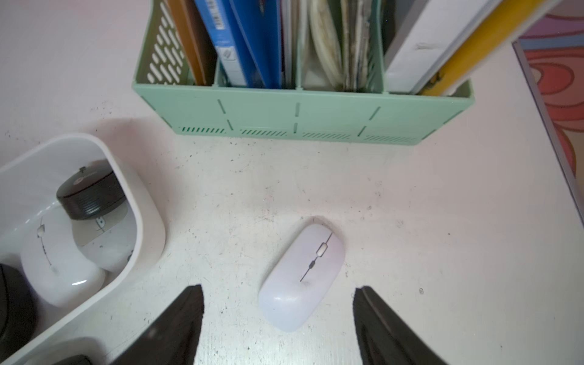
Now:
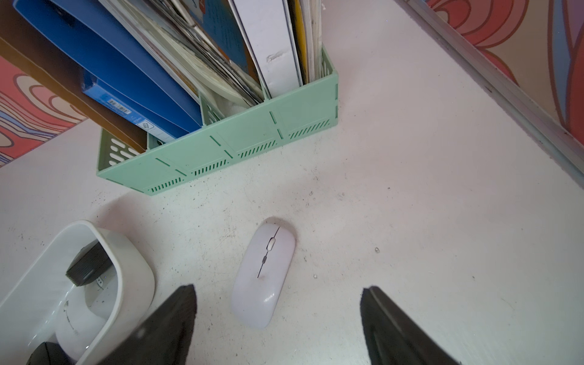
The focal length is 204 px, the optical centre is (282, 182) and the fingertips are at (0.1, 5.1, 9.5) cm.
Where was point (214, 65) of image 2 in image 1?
[353, 21]
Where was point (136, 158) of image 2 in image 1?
[194, 88]
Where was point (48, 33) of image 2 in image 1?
out of view
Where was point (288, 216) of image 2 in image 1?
[339, 223]
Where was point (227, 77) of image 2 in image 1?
[352, 42]
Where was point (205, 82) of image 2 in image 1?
[313, 33]
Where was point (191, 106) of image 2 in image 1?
[280, 52]
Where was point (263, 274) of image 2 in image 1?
[308, 280]
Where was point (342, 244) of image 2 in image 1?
[388, 272]
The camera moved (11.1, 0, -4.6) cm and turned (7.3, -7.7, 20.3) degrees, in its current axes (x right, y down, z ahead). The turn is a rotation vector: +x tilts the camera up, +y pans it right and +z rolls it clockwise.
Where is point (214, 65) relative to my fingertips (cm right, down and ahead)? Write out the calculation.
In image 1: (353, 21)
Lens distortion: small
Corrected for the turn = (353, 21) rotated by (-7.3, 7.7, -20.3) degrees = (323, 37)
Parallax in x = 323 − 214 = 109 px
Pixels from centre = 323 − 282 = 41 px
Depth = (focal length × move right − pixels from centre × move ahead) / parallax = (204 × 11.1 − 41 × (-4.6)) / 109 = (2264.4 − (-188.6)) / 109 = 2453 / 109 = 22.5 cm
Right of the camera ≈ -7.5 cm
Down from the camera ≈ -12.0 cm
Offset = (right, down, depth) − fingertips = (-7.5, -12.0, 22.5) − (0.1, 5.1, 9.5) = (-7.6, -17.1, 13.0) cm
Between the fingers? no
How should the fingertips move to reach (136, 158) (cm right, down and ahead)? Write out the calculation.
In image 1: (194, 88)
Lens distortion: small
Corrected for the turn = (194, 88) rotated by (-7.3, 7.7, -20.3) degrees = (207, 149)
Parallax in x = 207 − 136 = 71 px
Pixels from centre = 207 − 282 = -75 px
Depth = (focal length × move right − pixels from centre × move ahead) / parallax = (204 × 11.1 − (-75) × (-4.6)) / 71 = (2264.4 − 345) / 71 = 1919.4 / 71 = 27.0 cm
Right of the camera ≈ -19.3 cm
Down from the camera ≈ -3.0 cm
Offset = (right, down, depth) − fingertips = (-19.3, -3.0, 27.0) − (0.1, 5.1, 9.5) = (-19.4, -8.1, 17.5) cm
Between the fingers? no
